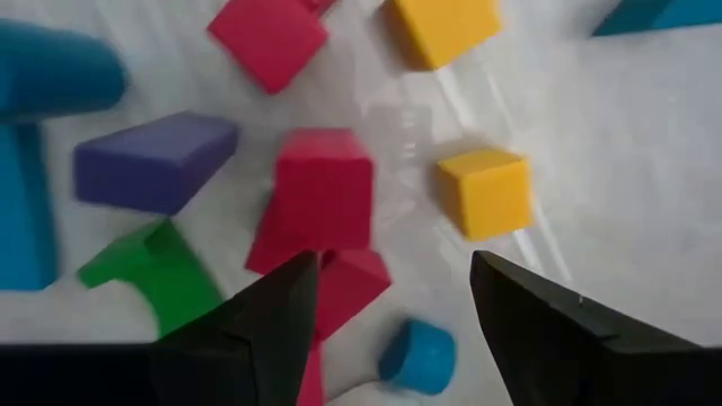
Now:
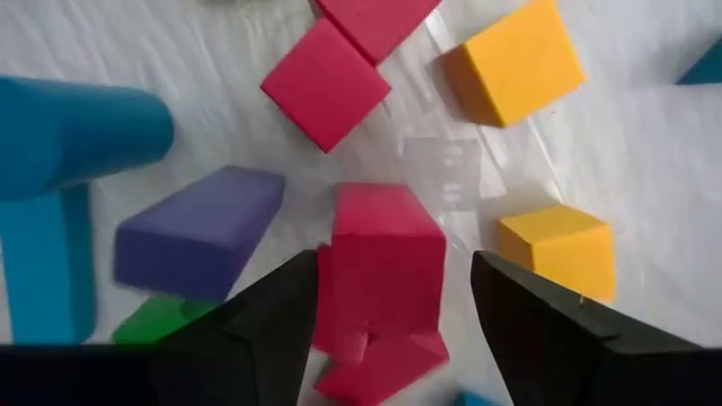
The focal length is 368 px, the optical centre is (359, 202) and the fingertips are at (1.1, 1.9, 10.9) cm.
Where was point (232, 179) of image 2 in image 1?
[187, 120]
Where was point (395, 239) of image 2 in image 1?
[332, 164]
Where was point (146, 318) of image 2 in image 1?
[111, 257]
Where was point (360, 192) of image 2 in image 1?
[306, 133]
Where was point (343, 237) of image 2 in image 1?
[284, 163]
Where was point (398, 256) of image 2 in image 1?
[334, 179]
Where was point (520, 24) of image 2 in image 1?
out of view
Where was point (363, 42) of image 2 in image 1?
out of view
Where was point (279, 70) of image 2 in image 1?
[225, 12]
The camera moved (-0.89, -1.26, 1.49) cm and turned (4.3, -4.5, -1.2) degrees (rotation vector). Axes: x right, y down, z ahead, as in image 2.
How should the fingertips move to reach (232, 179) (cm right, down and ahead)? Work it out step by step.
Match in image 1: (187, 120)
Lens distortion: small
Corrected for the turn = (187, 120) rotated by (-4.3, 4.5, 1.2) degrees = (224, 148)
Disparity in y = 148 - 179 = -31 px
Pixels from centre = 148 - 202 = -54 px
Depth = (focal length * move down - pixels from centre * move ahead) / disparity = (368 * (-1.26) - (-54) * 1.49) / (-31) = (-463.68 - (-80.46)) / (-31) = -383.22 / (-31) = 12.4 cm
Right of the camera = (x - centre x) * depth / focal length = (232 - 359) * 12.4 / 368 = -4.3 cm
Down from the camera = (y - centre y) * depth / focal length = (179 - 202) * 12.4 / 368 = -0.8 cm
Offset = (right, down, depth) - fingertips = (-4.3, -0.8, 12.4) - (1.1, 1.9, 10.9) = (-5.4, -2.7, 1.5) cm
Would the fingertips close on that exact spot? no
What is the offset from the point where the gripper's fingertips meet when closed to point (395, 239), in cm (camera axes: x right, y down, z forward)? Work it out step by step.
Match in image 1: (332, 164)
Lens distortion: small
Corrected for the turn = (332, 164) rotated by (-4.3, 4.5, 1.2) degrees = (362, 192)
Disparity in y = 192 - 239 = -47 px
Pixels from centre = 192 - 202 = -10 px
Depth = (focal length * move down - pixels from centre * move ahead) / disparity = (368 * (-1.26) - (-10) * 1.49) / (-47) = (-463.68 - (-14.9)) / (-47) = -448.78 / (-47) = 9.5 cm
Right of the camera = (x - centre x) * depth / focal length = (395 - 359) * 9.5 / 368 = 0.9 cm
Down from the camera = (y - centre y) * depth / focal length = (239 - 202) * 9.5 / 368 = 1.0 cm
Offset = (right, down, depth) - fingertips = (0.9, 1.0, 9.5) - (1.1, 1.9, 10.9) = (-0.2, -0.9, -1.4) cm
Would the fingertips close on that exact spot? maybe
